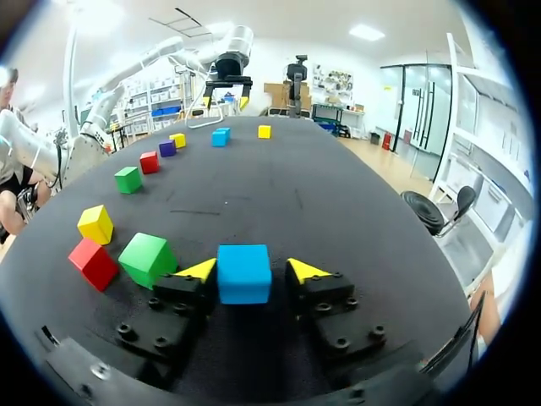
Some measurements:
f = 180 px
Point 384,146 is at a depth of 365 centimeters.
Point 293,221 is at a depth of 18 centimeters.
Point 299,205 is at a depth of 20 centimeters.
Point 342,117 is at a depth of 411 centimeters.
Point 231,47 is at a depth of 40 centimeters.
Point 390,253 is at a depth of 13 centimeters.
